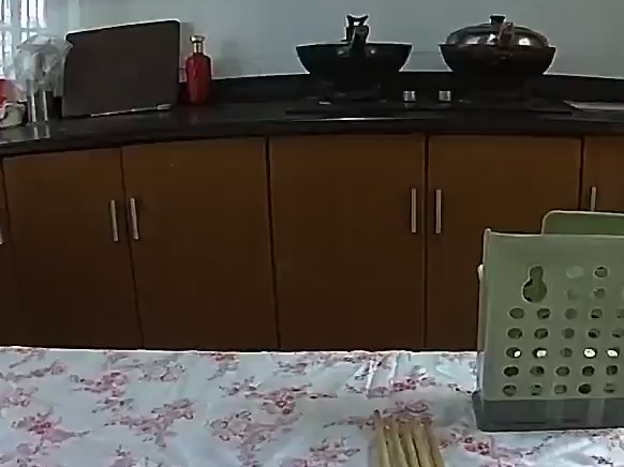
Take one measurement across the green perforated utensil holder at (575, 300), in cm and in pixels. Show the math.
Physical span ≈ 15.8 cm
Opposite edges: (573, 428), (582, 212)
Span in the image = √((582 − 573)² + (428 − 212)²) = 216 px
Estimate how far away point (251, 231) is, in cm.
159.8
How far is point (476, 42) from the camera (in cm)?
165.2
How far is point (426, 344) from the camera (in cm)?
171.8
